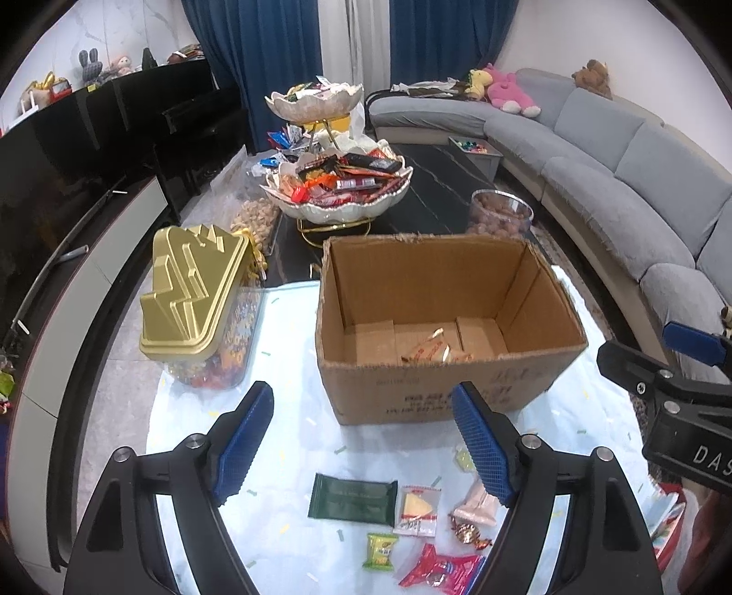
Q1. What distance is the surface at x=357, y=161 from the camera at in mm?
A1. about 518 mm

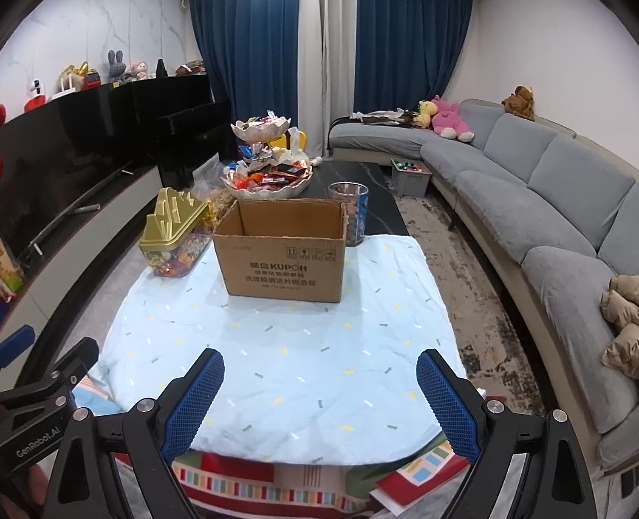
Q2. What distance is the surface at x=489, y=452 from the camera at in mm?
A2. about 46 mm

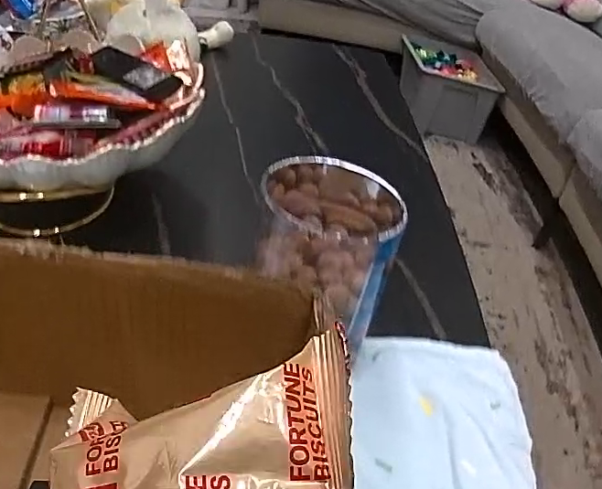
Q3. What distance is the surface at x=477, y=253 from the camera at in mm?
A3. about 1280 mm

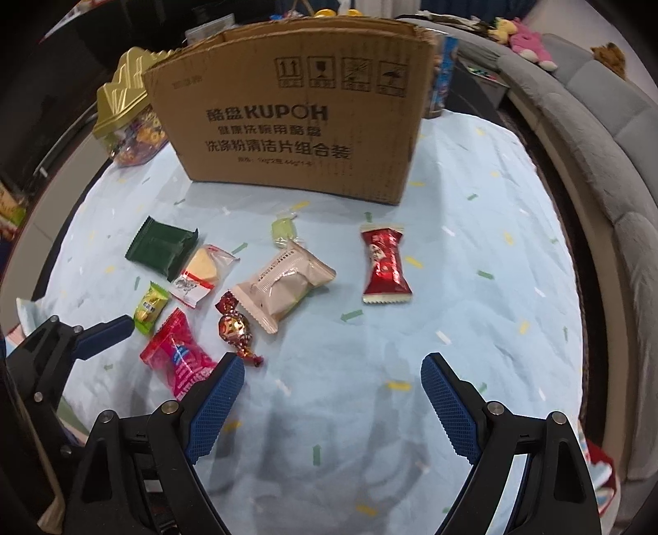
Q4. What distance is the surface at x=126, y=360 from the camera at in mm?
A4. about 164 mm

